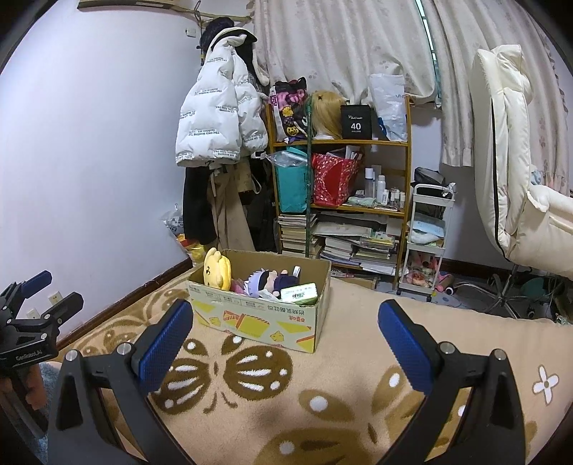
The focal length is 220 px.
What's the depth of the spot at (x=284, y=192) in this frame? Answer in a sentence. Along the camera's viewing axis, the spot at (x=284, y=192) is 43.4 in out.
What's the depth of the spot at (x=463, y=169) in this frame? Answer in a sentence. Along the camera's viewing axis, the spot at (x=463, y=169) is 34.4 in out.
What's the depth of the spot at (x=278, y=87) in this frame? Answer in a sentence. Along the camera's viewing axis, the spot at (x=278, y=87) is 34.2 in out.
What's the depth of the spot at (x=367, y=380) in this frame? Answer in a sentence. Along the camera's viewing axis, the spot at (x=367, y=380) is 11.0 in out.
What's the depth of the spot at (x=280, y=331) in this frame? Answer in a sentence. Along the camera's viewing axis, the spot at (x=280, y=331) is 13.4 in out.
